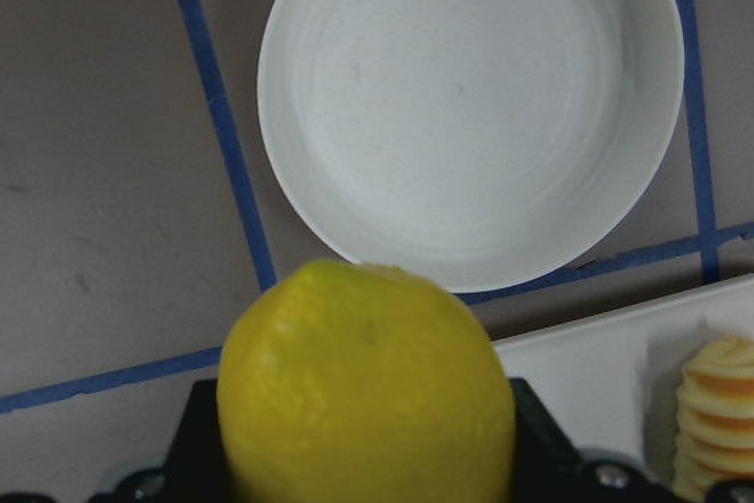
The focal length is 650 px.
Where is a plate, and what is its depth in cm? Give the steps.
Pixel: (467, 67)
Endpoints: (270, 10), (671, 132)
Apparent span = sqrt((671 - 270)^2 + (132 - 10)^2) = 419 px
Physical span: about 19.9 cm
Distance from the camera = focal length * physical span / apparent span = 650 * 19.9 / 419 = 30.9 cm
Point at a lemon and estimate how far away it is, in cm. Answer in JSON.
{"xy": [365, 392], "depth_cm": 12.9}
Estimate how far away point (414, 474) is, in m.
0.126
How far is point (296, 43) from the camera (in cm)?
30.3
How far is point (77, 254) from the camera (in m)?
0.333
